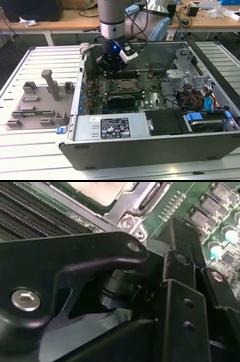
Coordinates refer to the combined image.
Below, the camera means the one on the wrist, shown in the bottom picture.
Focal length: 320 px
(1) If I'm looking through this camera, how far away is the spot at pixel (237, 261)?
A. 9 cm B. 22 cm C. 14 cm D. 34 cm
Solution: B
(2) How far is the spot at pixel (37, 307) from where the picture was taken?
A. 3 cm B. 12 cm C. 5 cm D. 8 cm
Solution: D
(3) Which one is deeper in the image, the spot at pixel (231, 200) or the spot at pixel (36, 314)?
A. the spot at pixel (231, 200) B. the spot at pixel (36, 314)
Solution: A
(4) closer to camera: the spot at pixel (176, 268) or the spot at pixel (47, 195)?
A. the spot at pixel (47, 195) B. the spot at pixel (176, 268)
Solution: B
